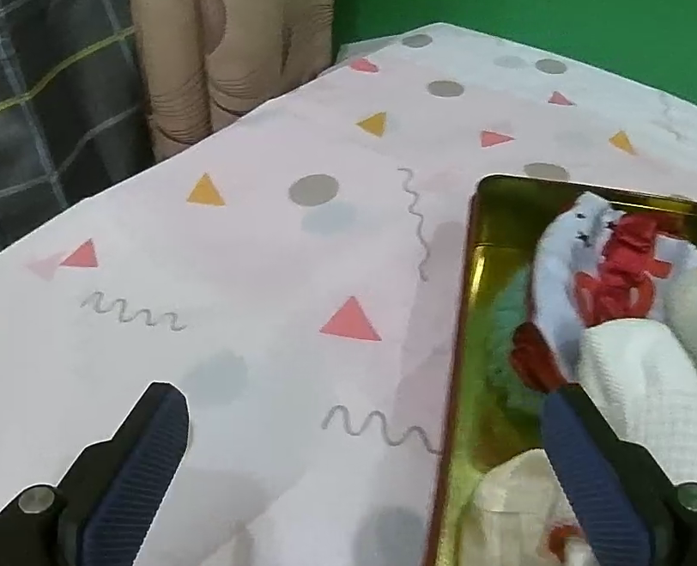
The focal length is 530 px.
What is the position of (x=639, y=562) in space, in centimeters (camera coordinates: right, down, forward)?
(4.4, 4.4, 6.4)

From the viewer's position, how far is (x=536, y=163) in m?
0.343

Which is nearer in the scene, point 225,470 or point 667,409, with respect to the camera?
point 667,409

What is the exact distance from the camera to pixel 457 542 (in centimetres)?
17.5

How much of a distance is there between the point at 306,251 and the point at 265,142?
0.409 feet

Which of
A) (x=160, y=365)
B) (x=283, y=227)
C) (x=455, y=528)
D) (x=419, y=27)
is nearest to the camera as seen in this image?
(x=455, y=528)

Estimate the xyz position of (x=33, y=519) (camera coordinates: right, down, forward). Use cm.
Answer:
(-5.1, 3.9, 6.8)

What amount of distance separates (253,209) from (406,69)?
9.12 inches

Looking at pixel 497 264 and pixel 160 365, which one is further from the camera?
pixel 497 264

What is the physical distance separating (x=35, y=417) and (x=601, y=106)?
1.526ft

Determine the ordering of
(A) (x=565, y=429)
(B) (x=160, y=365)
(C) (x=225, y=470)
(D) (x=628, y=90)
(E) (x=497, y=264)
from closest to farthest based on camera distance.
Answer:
(A) (x=565, y=429) → (C) (x=225, y=470) → (B) (x=160, y=365) → (E) (x=497, y=264) → (D) (x=628, y=90)

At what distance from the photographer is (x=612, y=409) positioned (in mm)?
144

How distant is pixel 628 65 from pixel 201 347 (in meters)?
0.465

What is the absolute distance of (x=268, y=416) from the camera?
0.220 m

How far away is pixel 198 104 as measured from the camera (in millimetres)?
485

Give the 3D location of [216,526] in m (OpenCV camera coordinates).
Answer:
(-0.051, 0.094, 0.186)

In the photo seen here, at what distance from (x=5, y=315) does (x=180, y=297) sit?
0.110 metres

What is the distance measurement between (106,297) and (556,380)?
22.8 centimetres

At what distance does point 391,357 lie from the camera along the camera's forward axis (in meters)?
0.240

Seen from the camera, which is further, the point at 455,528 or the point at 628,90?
the point at 628,90

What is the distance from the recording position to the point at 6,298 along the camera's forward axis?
268 millimetres

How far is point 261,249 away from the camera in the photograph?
0.294 meters

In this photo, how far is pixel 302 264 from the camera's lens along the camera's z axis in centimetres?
28.4
